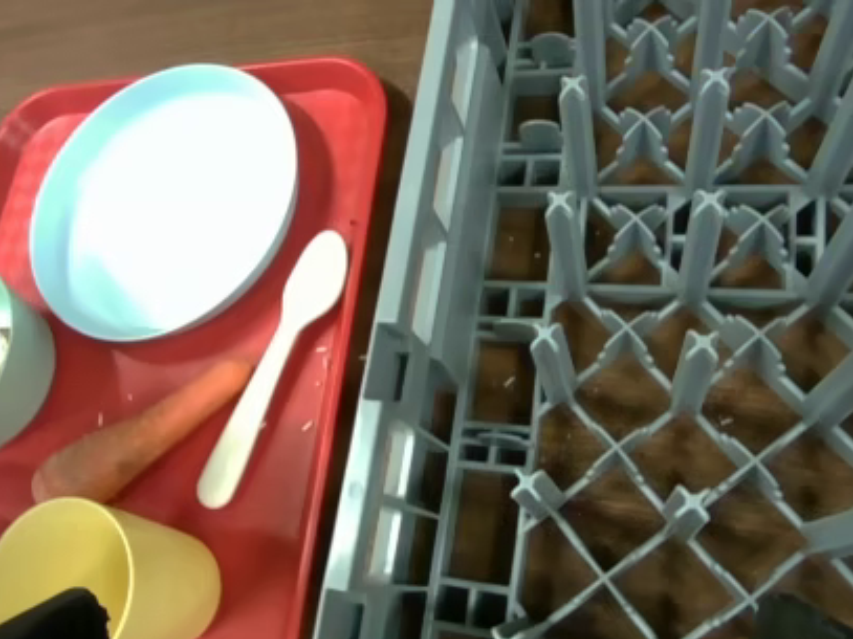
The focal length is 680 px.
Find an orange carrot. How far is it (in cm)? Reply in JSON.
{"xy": [105, 459], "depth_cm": 34.8}
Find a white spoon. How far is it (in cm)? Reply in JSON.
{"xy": [315, 283], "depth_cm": 36.6}
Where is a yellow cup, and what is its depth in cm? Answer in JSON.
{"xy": [78, 543], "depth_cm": 30.2}
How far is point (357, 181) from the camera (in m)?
0.387
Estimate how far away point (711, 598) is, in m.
0.276
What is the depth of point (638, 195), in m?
0.324
